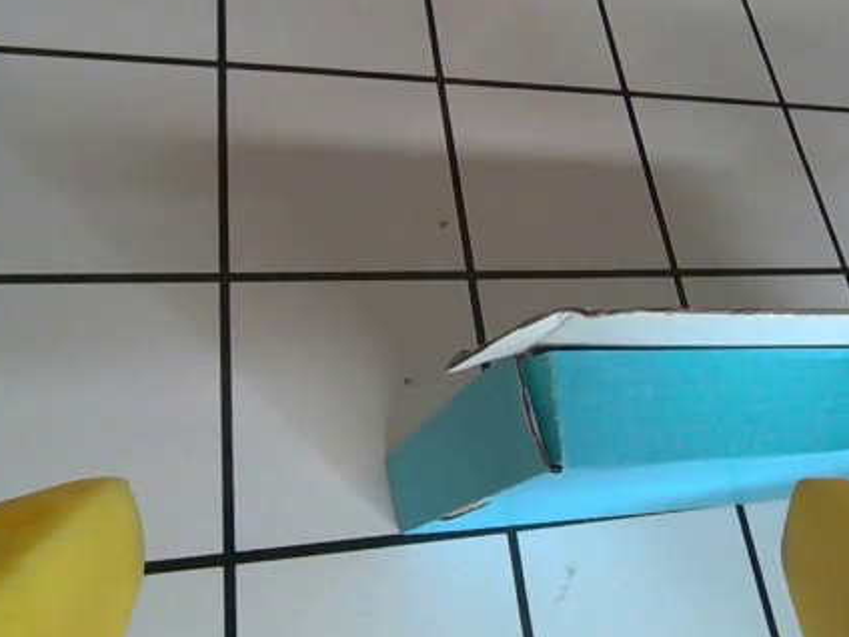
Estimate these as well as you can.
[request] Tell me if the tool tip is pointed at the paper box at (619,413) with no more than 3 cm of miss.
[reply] No
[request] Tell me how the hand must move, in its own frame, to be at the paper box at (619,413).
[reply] Right by 3.6 cm; down by 4.2 cm; forward by 7.0 cm
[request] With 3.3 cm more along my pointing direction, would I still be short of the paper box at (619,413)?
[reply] Yes
